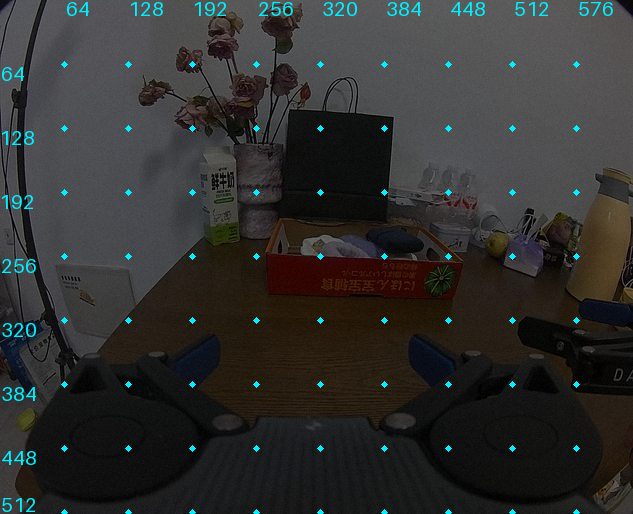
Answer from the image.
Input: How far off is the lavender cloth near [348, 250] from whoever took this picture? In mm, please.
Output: 492 millimeters
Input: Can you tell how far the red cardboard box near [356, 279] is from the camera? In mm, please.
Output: 465 millimeters
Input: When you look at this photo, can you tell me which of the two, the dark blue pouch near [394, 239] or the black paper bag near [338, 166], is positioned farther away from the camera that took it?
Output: the black paper bag
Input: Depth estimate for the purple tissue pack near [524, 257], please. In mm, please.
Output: 608 millimeters
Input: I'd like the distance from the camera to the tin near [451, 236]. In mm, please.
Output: 719 millimeters
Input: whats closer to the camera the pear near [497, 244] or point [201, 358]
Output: point [201, 358]
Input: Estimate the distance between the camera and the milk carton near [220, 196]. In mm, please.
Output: 655 millimeters
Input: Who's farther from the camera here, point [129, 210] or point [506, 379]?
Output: point [129, 210]
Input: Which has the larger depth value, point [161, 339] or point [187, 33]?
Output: point [187, 33]
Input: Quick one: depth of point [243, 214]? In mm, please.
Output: 730 millimeters
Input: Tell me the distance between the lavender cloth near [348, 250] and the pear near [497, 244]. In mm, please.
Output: 475 millimeters
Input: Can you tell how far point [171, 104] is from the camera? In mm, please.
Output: 704 millimeters
